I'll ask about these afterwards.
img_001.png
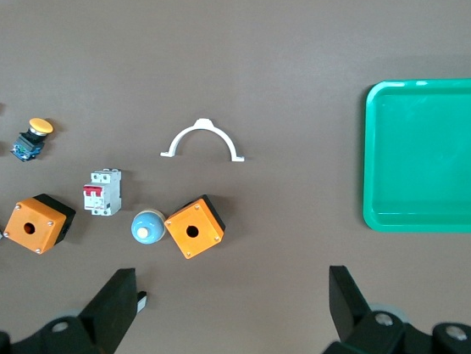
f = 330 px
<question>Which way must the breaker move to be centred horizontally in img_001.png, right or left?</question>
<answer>right</answer>
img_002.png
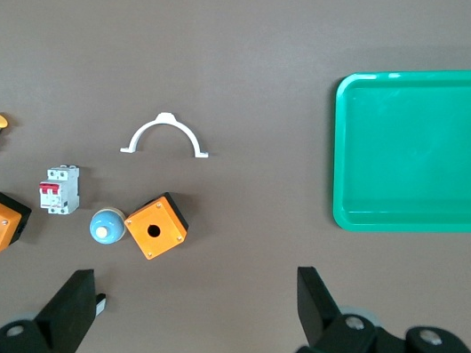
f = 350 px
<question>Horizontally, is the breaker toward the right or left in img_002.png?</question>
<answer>left</answer>
